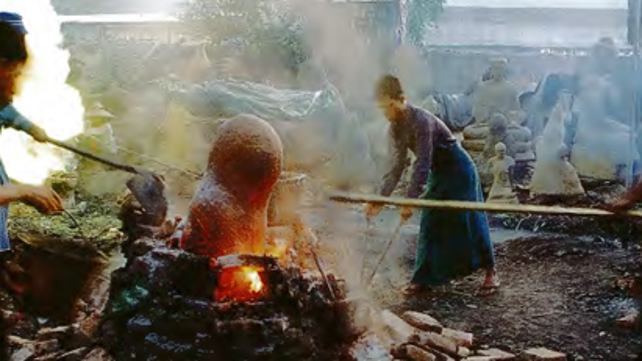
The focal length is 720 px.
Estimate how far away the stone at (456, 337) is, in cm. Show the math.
Opposite edges: (441, 331), (473, 341)
True size ≈ 21.5 cm
Size in the image = √((473 - 441)² + (341 - 331)²) = 34 px
Depth = focal length · true size / size in the image = 720 · 21.5 / 34 = 455.3 cm
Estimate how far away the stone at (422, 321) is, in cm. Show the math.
Opposite edges: (402, 314), (442, 328)
True size ≈ 28.3 cm
Size in the image = √((442 - 402)² + (328 - 314)²) = 42 px
Depth = focal length · true size / size in the image = 720 · 28.3 / 42 = 485.1 cm
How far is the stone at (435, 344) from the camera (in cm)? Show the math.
Opposite edges: (414, 334), (458, 349)
True size ≈ 29.5 cm
Size in the image = √((458 - 414)² + (349 - 334)²) = 46 px
Depth = focal length · true size / size in the image = 720 · 29.5 / 46 = 461.7 cm
